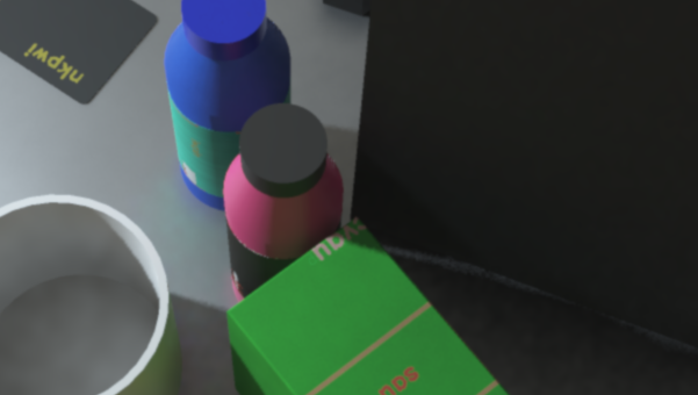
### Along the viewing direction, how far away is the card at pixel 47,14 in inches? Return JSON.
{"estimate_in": 27.3}

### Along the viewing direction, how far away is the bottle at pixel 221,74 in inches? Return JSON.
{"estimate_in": 22.1}

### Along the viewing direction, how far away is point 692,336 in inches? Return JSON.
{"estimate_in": 25.0}

